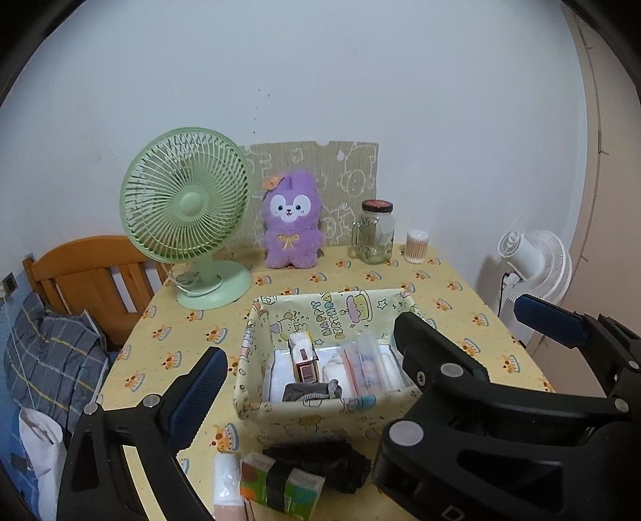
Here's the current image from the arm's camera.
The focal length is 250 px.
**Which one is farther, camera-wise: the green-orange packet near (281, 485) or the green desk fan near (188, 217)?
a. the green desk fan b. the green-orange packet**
a

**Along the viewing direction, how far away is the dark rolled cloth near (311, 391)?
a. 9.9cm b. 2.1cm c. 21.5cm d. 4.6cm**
c

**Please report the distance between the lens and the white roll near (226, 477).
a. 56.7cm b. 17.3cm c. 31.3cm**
b

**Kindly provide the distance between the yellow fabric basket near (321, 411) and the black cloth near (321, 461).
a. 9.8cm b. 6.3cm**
b

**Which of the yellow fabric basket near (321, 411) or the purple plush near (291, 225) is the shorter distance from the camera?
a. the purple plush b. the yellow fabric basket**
b

